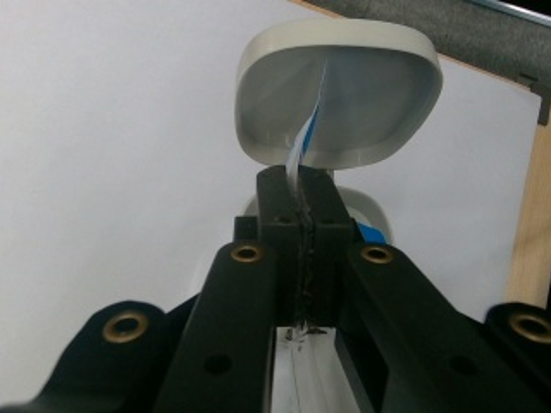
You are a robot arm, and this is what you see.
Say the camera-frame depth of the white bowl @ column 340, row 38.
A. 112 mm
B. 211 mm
A. 112 mm
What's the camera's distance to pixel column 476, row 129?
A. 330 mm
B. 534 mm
A. 330 mm
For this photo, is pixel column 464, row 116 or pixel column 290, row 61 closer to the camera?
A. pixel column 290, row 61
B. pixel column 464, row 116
A. pixel column 290, row 61
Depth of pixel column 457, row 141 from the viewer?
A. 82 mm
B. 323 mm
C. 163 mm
B. 323 mm
